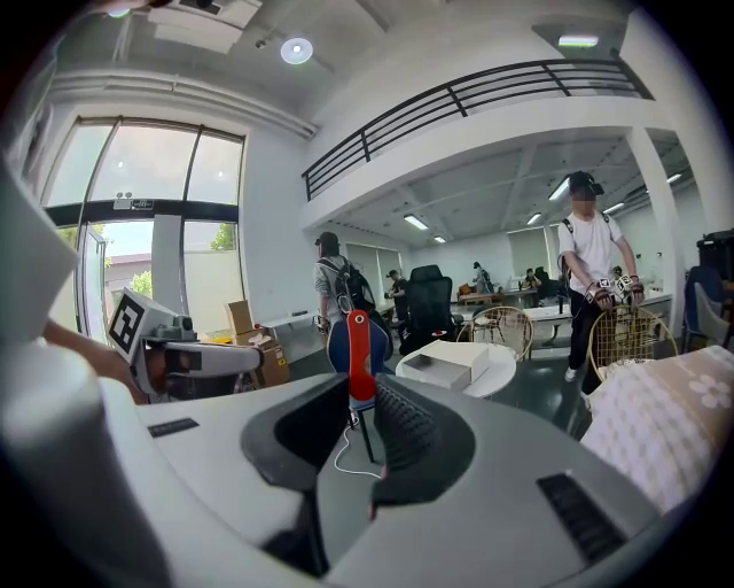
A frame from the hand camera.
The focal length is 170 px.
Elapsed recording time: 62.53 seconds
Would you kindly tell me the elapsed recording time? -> The elapsed recording time is 62.53 seconds.
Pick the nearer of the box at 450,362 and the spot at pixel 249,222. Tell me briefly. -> Pretty sure it's the box at 450,362.
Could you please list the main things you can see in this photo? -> I can see a gripper with a red object between its jaws, several people, chairs, tables, boxes, large windows and a balcony with a black railing.
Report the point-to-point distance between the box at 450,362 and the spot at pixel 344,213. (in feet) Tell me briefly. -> My estimate is 12.2 feet.
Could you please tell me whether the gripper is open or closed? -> The gripper is partly open, with its jaws on either side of a red object.
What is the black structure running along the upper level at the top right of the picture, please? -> A balcony railing
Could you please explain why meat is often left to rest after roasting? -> Resting lets the juices settle back through the meat, so less runs out when it is carved.
